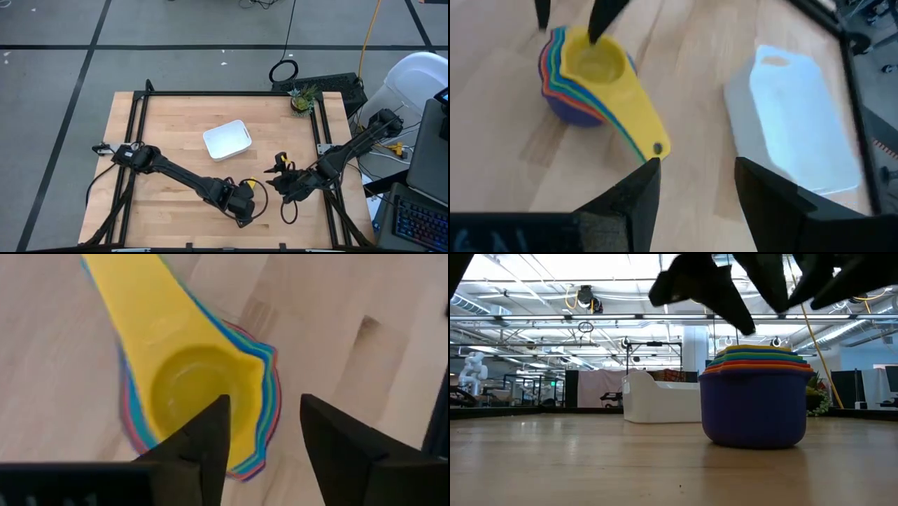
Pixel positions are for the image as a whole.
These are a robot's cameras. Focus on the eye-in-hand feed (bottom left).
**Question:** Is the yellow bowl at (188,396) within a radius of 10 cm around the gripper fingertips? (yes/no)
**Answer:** yes

